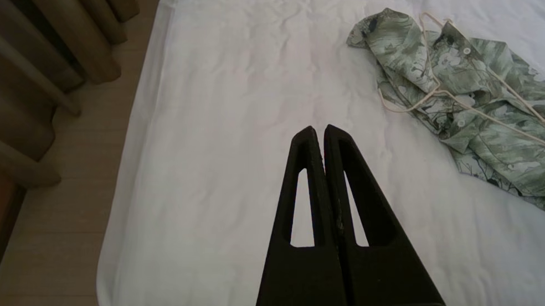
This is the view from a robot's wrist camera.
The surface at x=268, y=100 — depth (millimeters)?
I'd estimate 690 mm.
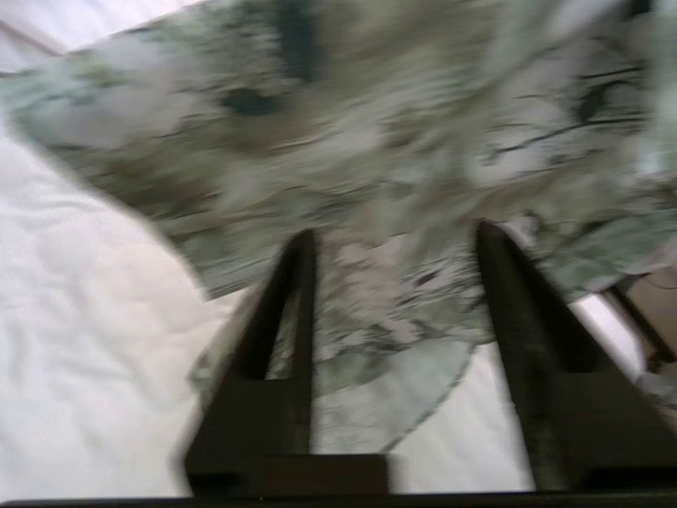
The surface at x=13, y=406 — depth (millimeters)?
I'd estimate 449 mm.
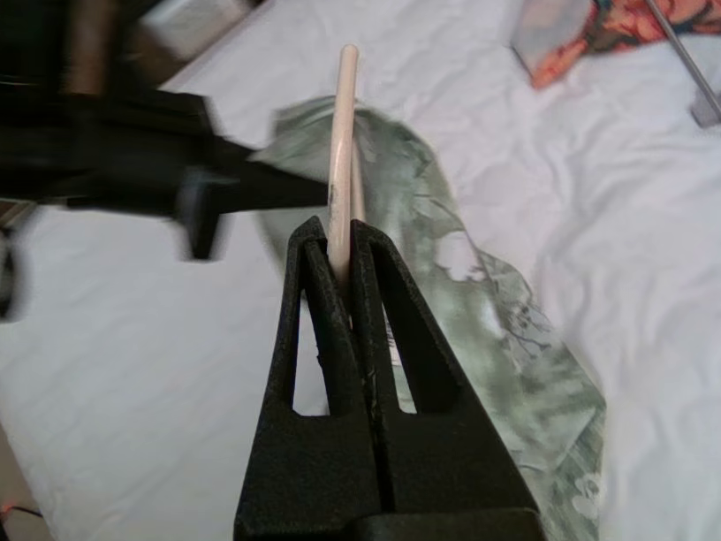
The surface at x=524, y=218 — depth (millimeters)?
I'd estimate 660 mm.
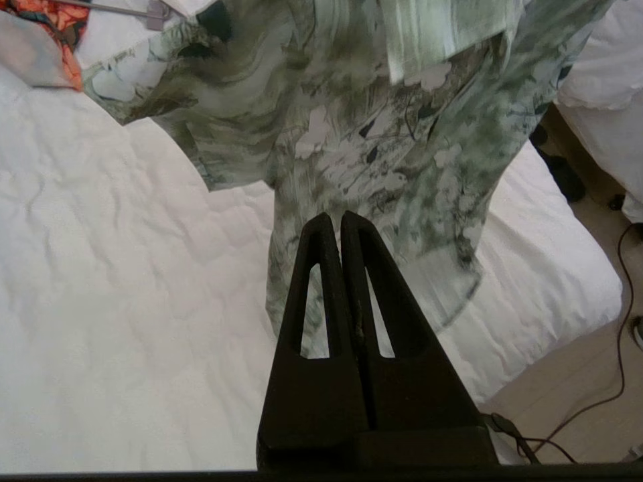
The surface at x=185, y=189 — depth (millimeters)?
I'd estimate 692 mm.
